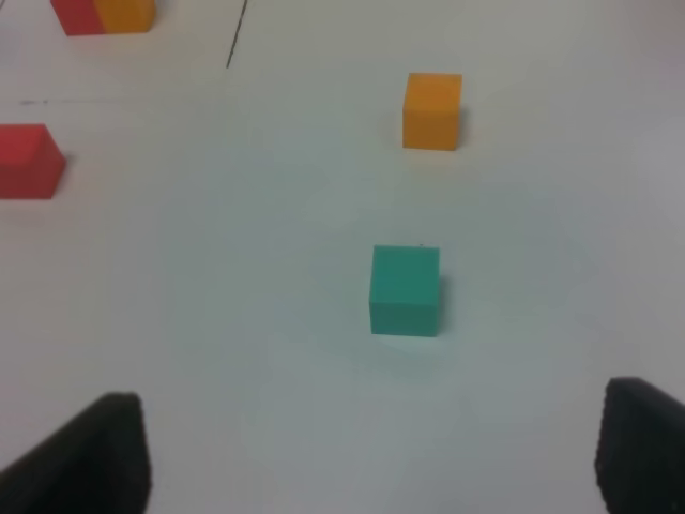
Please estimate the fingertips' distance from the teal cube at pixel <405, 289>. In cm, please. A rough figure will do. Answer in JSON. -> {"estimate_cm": 27}
